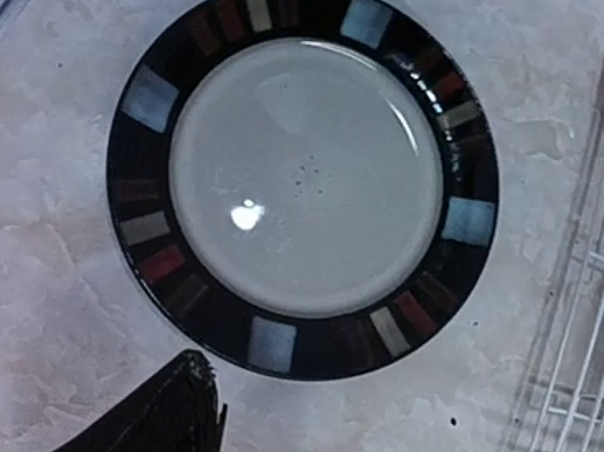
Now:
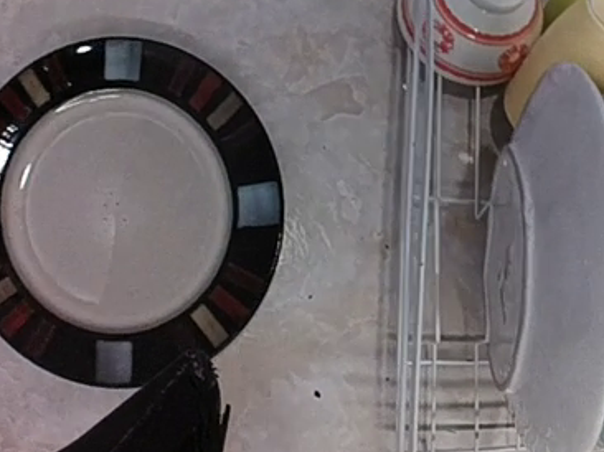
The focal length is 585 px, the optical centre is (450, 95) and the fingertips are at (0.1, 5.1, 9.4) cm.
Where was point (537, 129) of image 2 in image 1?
out of view
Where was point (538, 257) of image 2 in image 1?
out of view
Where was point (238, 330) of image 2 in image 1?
[420, 343]
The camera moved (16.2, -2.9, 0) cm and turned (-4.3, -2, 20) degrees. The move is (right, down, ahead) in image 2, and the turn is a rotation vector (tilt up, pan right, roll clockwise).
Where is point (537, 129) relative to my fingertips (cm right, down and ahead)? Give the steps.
In image 1: out of view, so can't triangulate
Depth by eye ≈ 26.2 cm
Right of the camera = (x - centre x) · depth / focal length = (537 - 450) · 26.2 / 585 = 3.9 cm
Down from the camera = (y - centre y) · depth / focal length = (129 - 95) · 26.2 / 585 = 1.5 cm
Offset = (right, down, depth) - fingertips = (3.9, 1.5, 26.2) - (0.1, 5.1, 9.4) = (3.8, -3.6, 16.8) cm
Between the fingers? no
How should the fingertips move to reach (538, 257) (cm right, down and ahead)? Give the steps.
In image 1: out of view, so can't triangulate
Depth by eye ≈ 23.0 cm
Right of the camera ≈ 3.6 cm
Down from the camera ≈ 6.6 cm
Offset = (right, down, depth) - fingertips = (3.6, 6.6, 23.0) - (0.1, 5.1, 9.4) = (3.5, 1.5, 13.6) cm
Between the fingers? no
